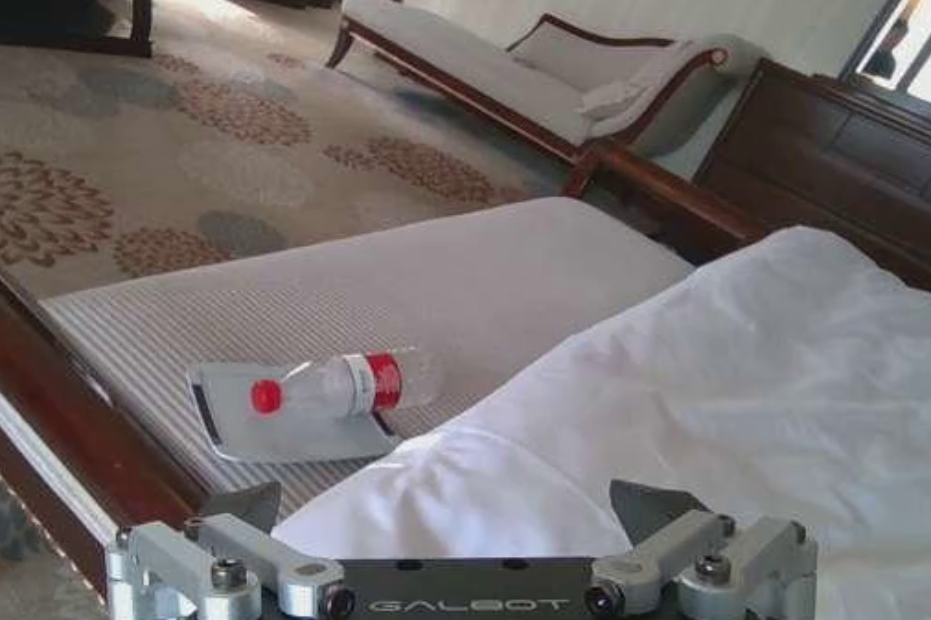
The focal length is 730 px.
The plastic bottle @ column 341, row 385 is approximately 61 mm in width.
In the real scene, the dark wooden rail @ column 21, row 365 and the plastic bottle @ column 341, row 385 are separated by 313 mm, point to point.
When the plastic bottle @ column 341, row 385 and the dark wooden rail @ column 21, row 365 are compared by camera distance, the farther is the plastic bottle.
